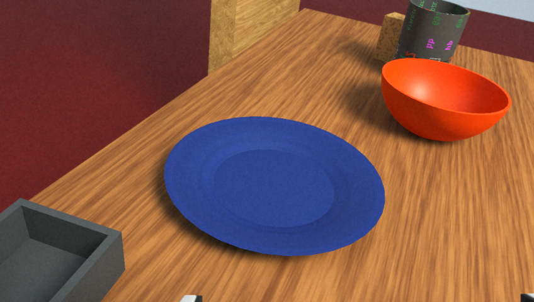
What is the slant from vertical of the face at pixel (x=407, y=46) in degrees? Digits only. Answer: 1
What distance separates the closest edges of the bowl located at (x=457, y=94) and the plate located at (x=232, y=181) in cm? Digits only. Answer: 7
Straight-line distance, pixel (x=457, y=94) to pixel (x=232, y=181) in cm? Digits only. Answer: 30
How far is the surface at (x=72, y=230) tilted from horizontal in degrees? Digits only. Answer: 90
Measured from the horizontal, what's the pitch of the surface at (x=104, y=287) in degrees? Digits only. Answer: 90
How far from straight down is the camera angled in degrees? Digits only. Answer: 56
